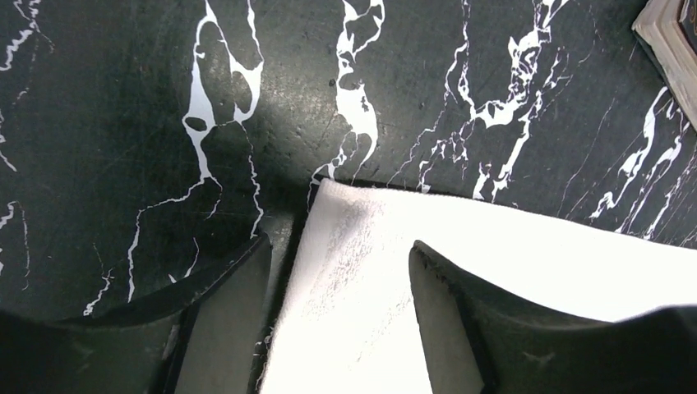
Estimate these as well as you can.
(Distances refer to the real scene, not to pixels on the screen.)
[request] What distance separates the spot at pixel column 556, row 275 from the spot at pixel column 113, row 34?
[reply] I'd say 11.3 in.
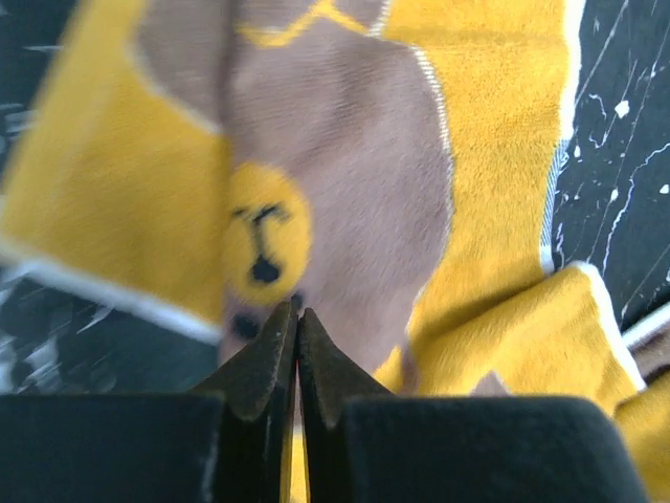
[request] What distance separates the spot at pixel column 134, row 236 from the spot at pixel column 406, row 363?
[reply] I'd say 4.5 in.
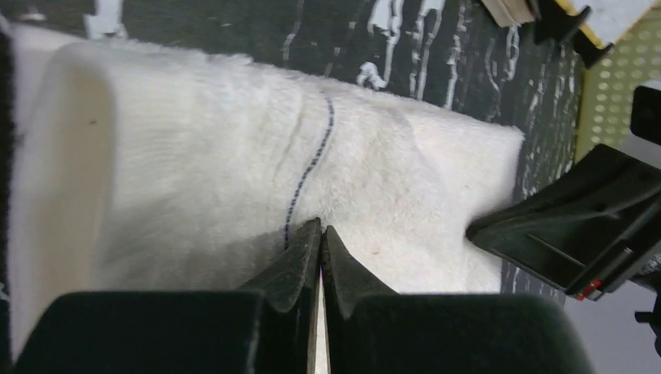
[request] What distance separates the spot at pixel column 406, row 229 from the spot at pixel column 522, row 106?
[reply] I'd say 8.4 in.
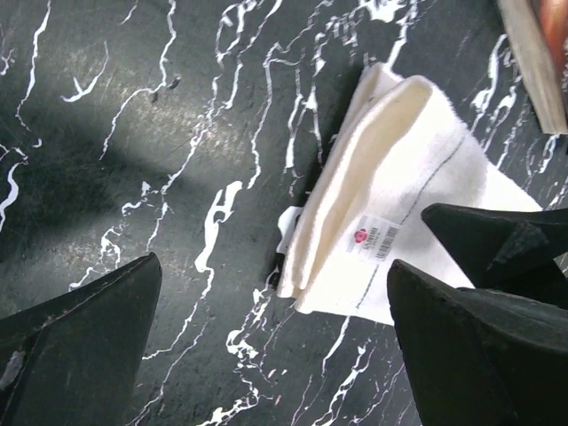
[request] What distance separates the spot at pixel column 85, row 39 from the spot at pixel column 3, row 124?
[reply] I'd say 1.7 in.
